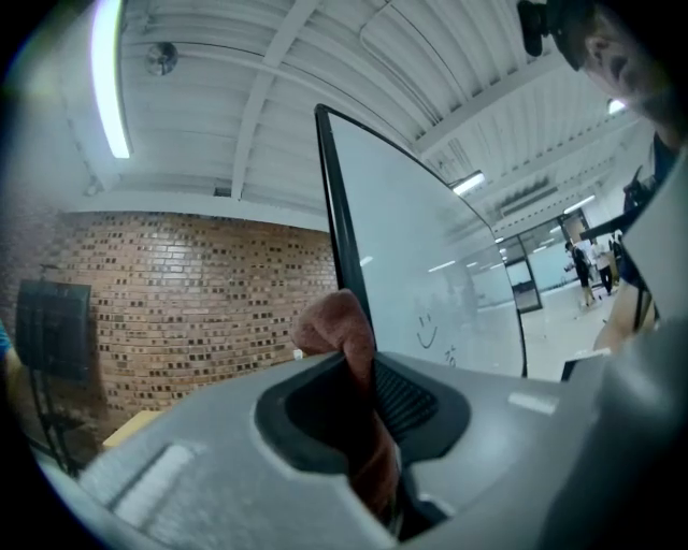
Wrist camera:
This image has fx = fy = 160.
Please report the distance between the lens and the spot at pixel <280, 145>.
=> Approx. 1.15 m
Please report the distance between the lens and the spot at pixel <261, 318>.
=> Approx. 1.26 m
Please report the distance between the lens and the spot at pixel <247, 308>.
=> Approx. 1.21 m
